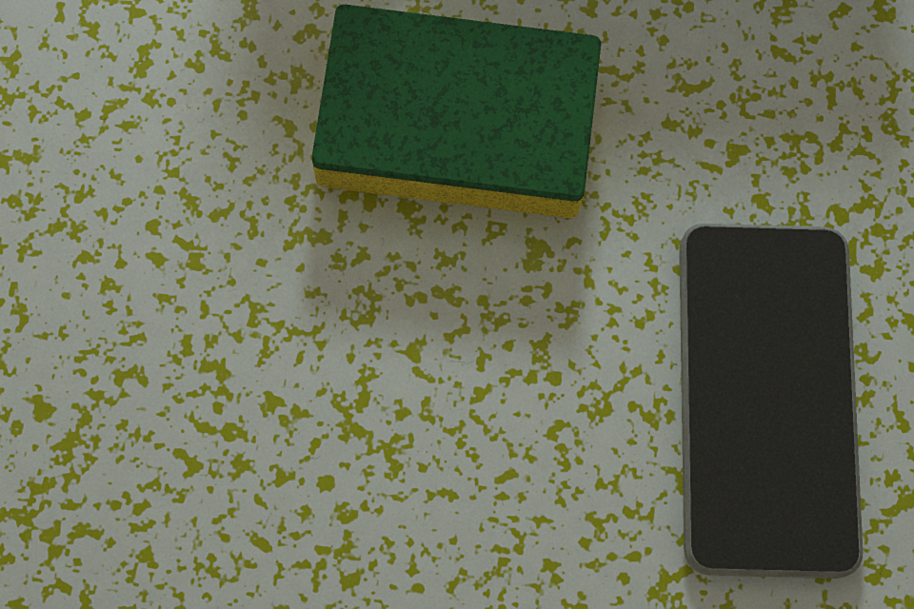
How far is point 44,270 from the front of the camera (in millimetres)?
664

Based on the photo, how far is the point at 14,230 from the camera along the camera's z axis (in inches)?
26.30

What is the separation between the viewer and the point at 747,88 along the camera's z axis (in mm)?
692

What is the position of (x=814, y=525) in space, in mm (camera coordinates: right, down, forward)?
(143, 89, 633)

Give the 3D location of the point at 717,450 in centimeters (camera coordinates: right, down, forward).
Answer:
(10.5, 5.9, 64.0)

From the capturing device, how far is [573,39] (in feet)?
2.18

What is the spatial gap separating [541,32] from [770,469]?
0.672 feet

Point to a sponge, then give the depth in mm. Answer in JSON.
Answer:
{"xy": [457, 110], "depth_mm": 656}

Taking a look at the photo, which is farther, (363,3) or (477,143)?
(363,3)

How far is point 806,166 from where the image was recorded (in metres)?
0.68

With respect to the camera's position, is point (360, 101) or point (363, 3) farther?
point (363, 3)

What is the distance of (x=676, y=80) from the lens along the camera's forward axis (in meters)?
0.69

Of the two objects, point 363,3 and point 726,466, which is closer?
point 726,466

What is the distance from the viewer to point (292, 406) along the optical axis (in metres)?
0.65

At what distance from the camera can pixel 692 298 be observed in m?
0.66

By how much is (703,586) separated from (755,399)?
0.08 m

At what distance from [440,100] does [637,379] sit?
5.58 inches

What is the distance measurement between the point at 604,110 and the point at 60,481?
27.7cm
